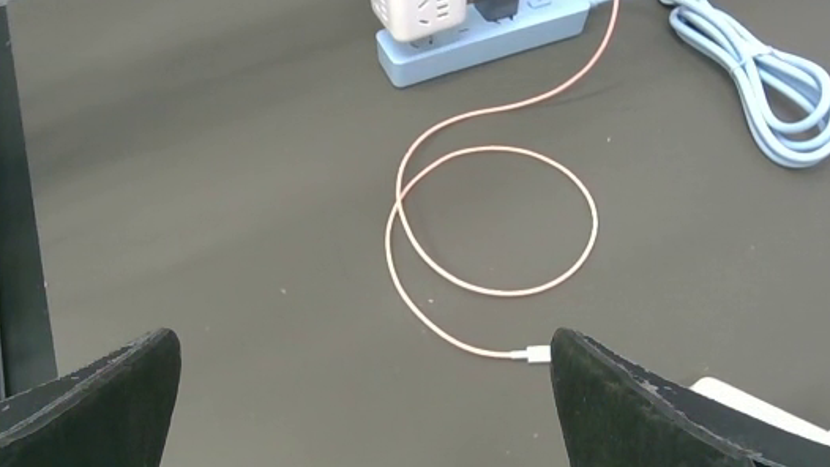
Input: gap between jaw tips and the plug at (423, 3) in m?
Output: About 0.333 meters
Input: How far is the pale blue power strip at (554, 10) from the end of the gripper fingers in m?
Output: About 0.431 meters
